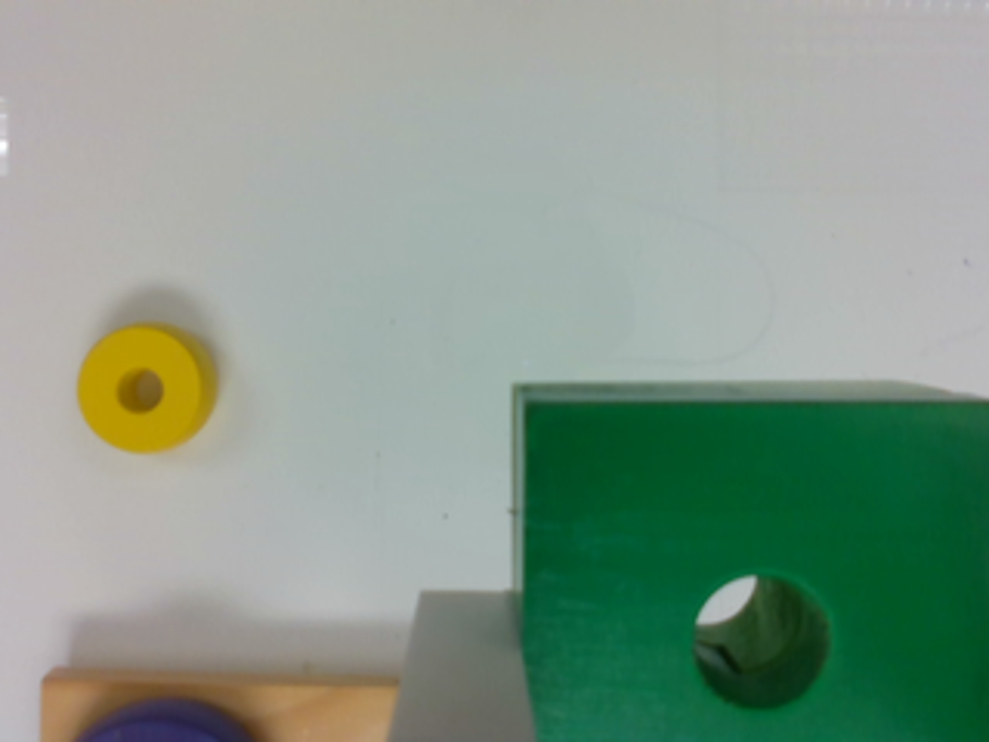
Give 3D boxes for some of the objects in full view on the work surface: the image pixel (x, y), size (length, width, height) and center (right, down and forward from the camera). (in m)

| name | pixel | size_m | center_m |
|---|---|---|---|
| yellow ring | [109, 400] | [0.046, 0.044, 0.018] | [-0.126, 0.007, 0.351] |

